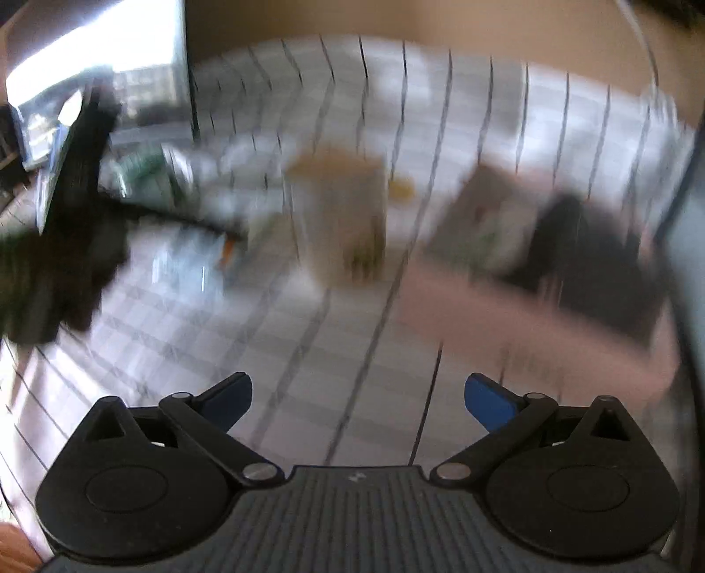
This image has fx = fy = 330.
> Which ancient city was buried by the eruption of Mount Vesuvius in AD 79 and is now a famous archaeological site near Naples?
The city was Pompeii.
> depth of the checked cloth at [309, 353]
Approx. 22.9 cm
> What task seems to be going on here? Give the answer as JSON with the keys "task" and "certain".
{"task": "handling or sorting items on a table", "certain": false}
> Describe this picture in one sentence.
A blurry view from above a black gripper shows a table with a white cloth crossed by dark lines, holding a pale cylindrical container, a pink open box with dark contents and some clutter, with another dark device at the left.
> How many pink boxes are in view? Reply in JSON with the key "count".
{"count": 1}
